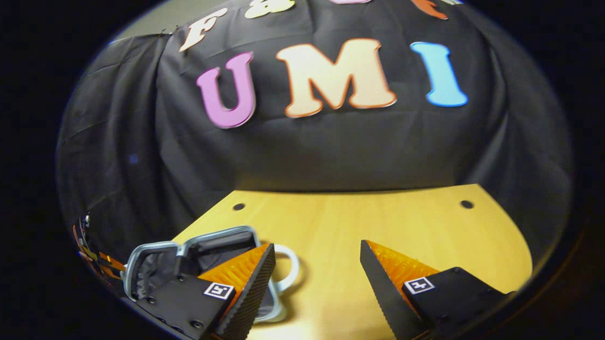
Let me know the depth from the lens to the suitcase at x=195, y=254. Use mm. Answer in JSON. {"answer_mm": 360}
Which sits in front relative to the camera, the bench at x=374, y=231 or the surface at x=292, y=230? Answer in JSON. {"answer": "bench at x=374, y=231"}
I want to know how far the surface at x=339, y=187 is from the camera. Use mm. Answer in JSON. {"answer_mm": 642}
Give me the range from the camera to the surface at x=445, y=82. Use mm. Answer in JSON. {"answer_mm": 378}
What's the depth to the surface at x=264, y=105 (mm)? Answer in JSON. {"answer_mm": 588}
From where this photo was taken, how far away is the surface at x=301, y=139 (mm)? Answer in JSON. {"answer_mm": 602}
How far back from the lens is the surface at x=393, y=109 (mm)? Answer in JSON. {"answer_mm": 482}
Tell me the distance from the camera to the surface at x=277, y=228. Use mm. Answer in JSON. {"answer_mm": 514}
